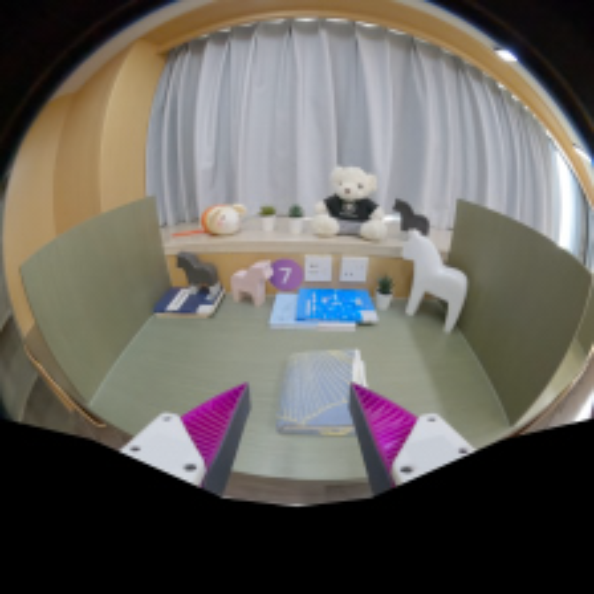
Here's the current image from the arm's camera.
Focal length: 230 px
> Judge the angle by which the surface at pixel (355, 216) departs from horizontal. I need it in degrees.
Approximately 82 degrees.
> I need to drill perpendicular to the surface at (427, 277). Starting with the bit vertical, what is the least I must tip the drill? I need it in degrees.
Approximately 89 degrees.
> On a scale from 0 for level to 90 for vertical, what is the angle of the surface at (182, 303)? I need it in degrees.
Approximately 1 degree.
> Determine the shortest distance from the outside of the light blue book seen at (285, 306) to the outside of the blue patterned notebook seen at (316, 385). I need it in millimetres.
Approximately 144 millimetres.
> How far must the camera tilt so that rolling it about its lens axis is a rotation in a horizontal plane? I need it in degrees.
Approximately 59 degrees.
